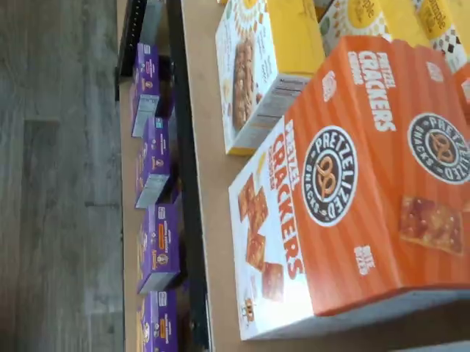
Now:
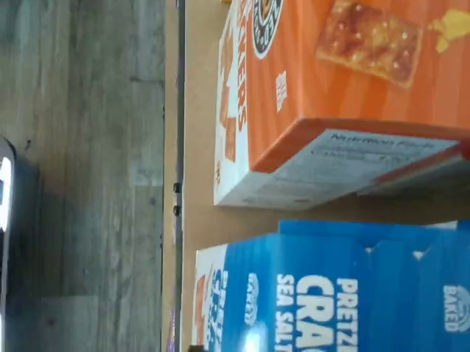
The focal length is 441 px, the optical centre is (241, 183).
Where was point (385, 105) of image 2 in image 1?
[453, 272]
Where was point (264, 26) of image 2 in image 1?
[325, 203]
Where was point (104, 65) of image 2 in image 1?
[59, 193]
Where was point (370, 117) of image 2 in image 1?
[446, 281]
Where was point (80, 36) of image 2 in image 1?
[34, 166]
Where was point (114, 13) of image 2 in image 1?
[68, 143]
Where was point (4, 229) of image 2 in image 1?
out of view
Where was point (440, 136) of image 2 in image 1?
out of view
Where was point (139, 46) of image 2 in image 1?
[94, 173]
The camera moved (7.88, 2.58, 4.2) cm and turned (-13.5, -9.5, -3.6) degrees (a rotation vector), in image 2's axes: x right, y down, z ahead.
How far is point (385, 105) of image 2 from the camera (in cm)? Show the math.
Same point in image 1: (453, 272)
Lens distortion: small
Corrected for the turn = (453, 272) rotated by (13.5, 9.5, 3.6) degrees = (542, 187)
Shift in x = 542 - 385 = 157 px
Pixels from centre = 542 - 241 = 301 px
Depth = (focal length * move right - pixels from centre * move ahead) / shift = (441 * 7.88 - 301 * 4.2) / 157 = (3475.08 - 1264.2) / 157 = 2210.88 / 157 = 14.1 cm
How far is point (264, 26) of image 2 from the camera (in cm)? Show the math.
Same point in image 1: (325, 203)
Lens distortion: small
Corrected for the turn = (325, 203) rotated by (13.5, 9.5, 3.6) degrees = (408, 104)
Shift in x = 408 - 264 = 144 px
Pixels from centre = 408 - 241 = 167 px
Depth = (focal length * move right - pixels from centre * move ahead) / shift = (441 * 7.88 - 167 * 4.2) / 144 = (3475.08 - 701.4) / 144 = 2773.68 / 144 = 19.3 cm
